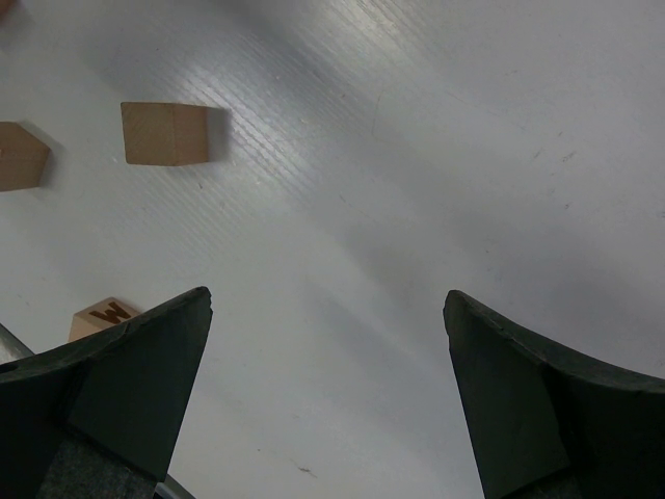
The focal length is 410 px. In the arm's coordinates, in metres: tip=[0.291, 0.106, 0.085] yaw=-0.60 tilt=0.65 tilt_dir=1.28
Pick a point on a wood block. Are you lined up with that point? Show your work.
Wood block: pixel (164, 134)
Spot straight below the gripper: (363, 246)
Offset right in the image ≈ -0.093 m
Offset up in the image ≈ 0.059 m
Image right, in the arm's axes = (cos(yaw), sin(yaw)) = (cos(-0.60), sin(-0.60)) = (0.825, -0.565)
Image up, in the arm's axes = (-sin(yaw), cos(yaw)) = (0.565, 0.825)
Move = offset right * image right + offset up * image up = -0.093 * (0.825, -0.565) + 0.059 * (0.565, 0.825) = (-0.043, 0.101) m
New position = tip + move = (0.291, 0.106) + (-0.043, 0.101) = (0.248, 0.207) m
Length of the move = sqrt((-0.043)^2 + 0.101^2) = 0.110 m
Lined up (within 0.02 m)? 0.110 >= 0.02, so no
